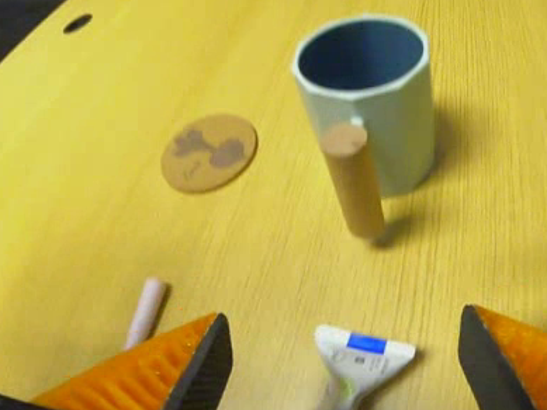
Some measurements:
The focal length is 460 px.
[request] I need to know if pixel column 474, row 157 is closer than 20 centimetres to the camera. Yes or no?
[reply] no
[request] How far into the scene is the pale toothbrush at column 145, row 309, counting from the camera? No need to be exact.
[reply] Estimated at 28 centimetres.
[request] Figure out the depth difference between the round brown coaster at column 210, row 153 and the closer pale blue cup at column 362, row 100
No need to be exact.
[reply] Close to 15 centimetres.
